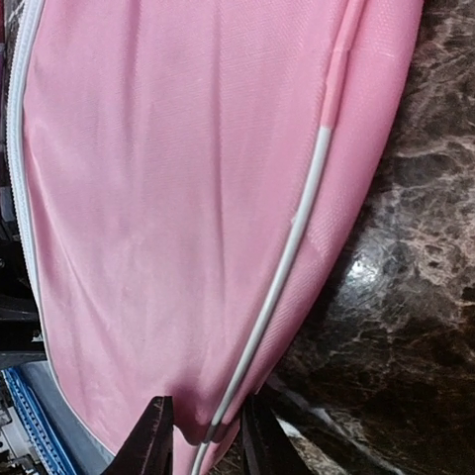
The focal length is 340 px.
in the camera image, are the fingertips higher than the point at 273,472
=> Yes.
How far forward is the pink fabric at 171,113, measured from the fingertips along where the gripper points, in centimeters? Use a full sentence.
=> Depth-wise, along the approach, the pink fabric at 171,113 lies in front of the fingers by 2.4 centimeters.
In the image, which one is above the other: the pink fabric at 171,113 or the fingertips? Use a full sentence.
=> In the image, the pink fabric at 171,113 is above the fingertips.
